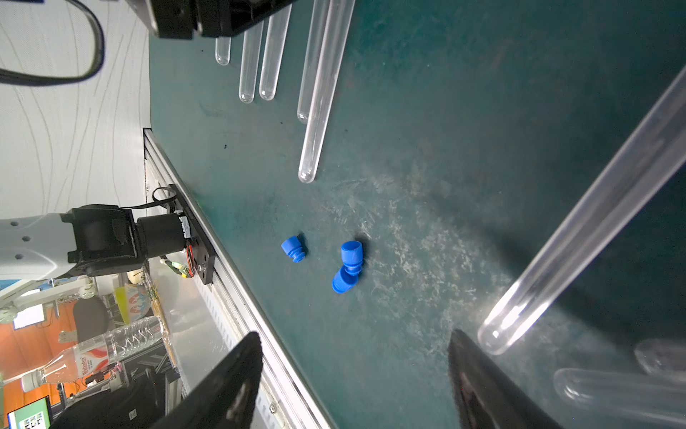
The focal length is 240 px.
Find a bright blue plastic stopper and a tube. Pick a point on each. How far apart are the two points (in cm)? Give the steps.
Bright blue plastic stopper: pixel (351, 249), depth ≈ 16.9 cm
Tube: pixel (339, 15), depth ≈ 16.6 cm
Gap in the image plane ≈ 15.1 cm
Depth gap = 16.9 - 16.6 = 0.3 cm
Straight-line distance = √(gap in the image plane² + depth gap²) = √(15.1² + 0.3²) = 15.1 cm
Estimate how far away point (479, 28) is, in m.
0.117
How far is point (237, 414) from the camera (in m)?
0.086
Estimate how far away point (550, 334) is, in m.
0.112
